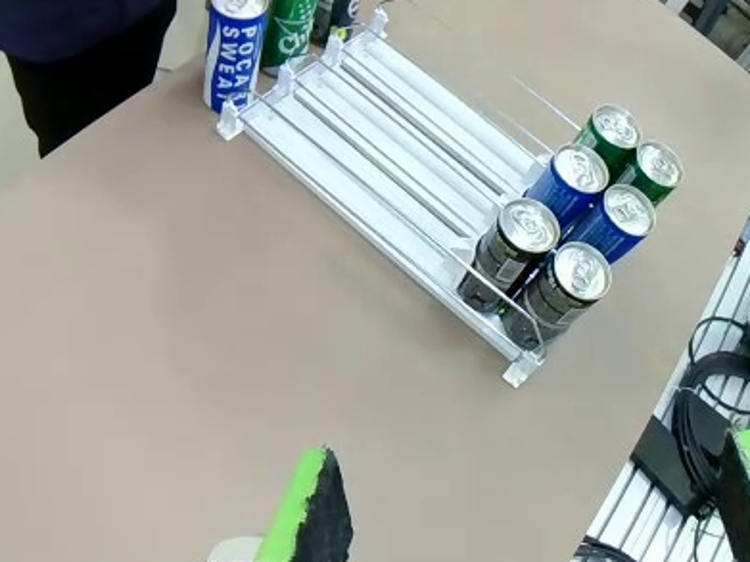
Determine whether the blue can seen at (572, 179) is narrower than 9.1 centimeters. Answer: Yes
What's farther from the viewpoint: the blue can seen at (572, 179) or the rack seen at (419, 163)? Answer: The rack
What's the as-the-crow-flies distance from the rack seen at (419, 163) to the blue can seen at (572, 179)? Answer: 190 millimeters
